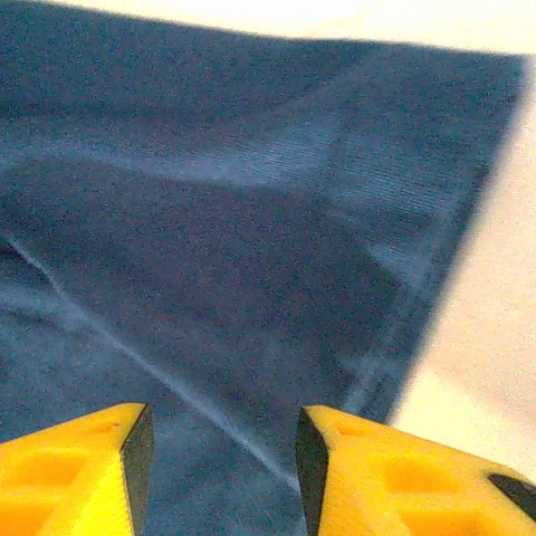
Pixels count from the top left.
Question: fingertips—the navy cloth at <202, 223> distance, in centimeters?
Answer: 6.1 centimeters.

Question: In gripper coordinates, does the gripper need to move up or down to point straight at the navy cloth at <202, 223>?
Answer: Up.

